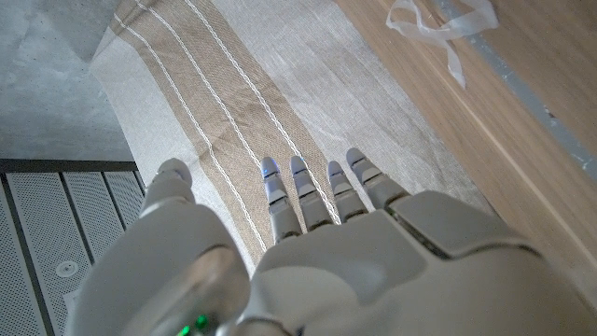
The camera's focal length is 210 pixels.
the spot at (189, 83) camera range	0.685 metres
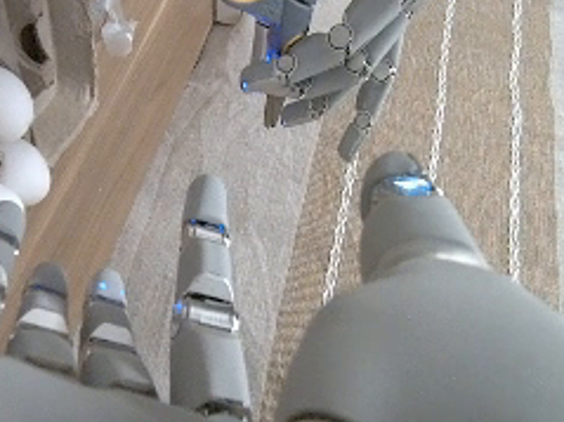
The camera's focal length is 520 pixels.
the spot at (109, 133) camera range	0.572 metres
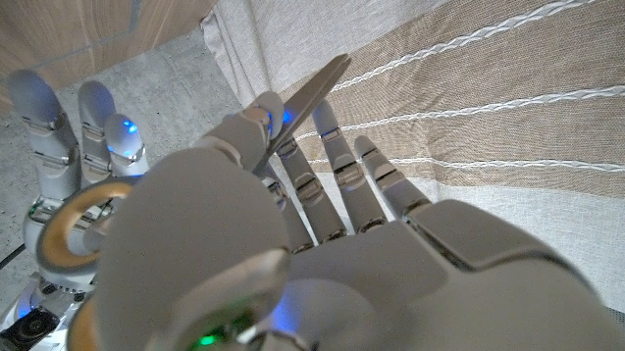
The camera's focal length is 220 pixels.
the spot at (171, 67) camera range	0.728 metres
